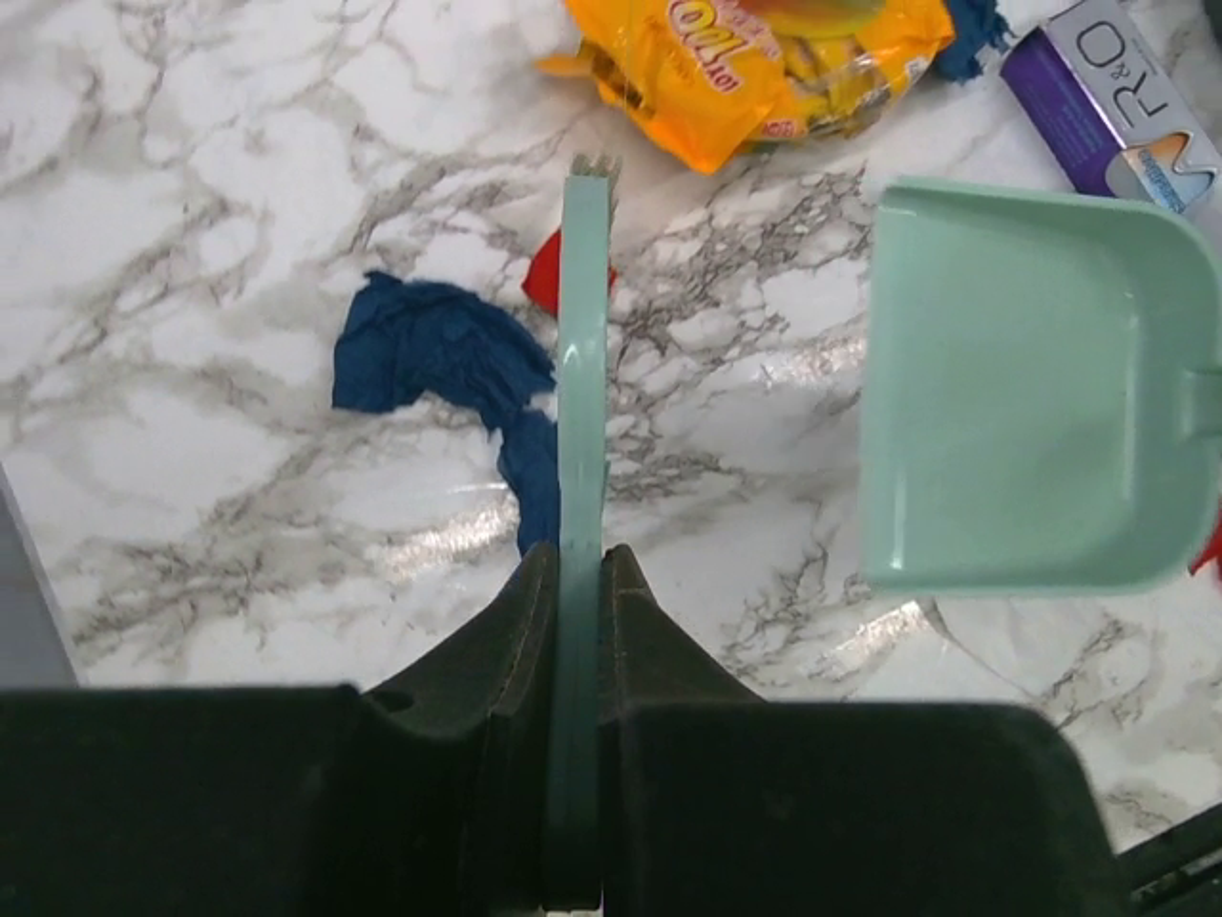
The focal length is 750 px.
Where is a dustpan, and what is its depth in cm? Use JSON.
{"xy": [1041, 405], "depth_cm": 27.6}
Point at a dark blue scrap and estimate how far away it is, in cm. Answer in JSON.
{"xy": [422, 335], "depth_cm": 41.0}
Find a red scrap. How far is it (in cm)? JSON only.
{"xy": [541, 285], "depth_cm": 42.0}
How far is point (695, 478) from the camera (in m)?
0.421
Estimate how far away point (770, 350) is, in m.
0.428
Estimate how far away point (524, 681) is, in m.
0.081
